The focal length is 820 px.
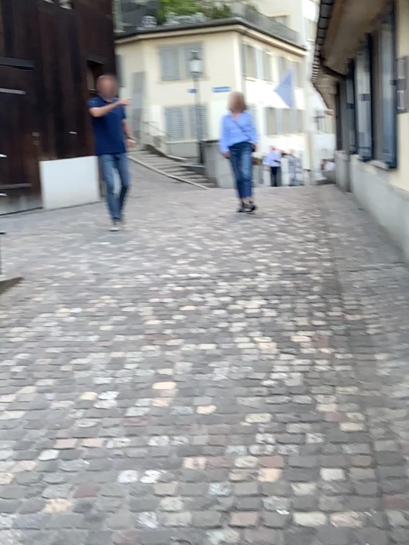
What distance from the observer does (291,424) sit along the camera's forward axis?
133 inches

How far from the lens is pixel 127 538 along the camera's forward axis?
2653mm

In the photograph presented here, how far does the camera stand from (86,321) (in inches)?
198

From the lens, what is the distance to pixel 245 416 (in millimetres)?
3491

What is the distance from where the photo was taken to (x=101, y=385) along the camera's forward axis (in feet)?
13.0

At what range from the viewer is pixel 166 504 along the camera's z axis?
2838mm

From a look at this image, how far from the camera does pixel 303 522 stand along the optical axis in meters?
2.65
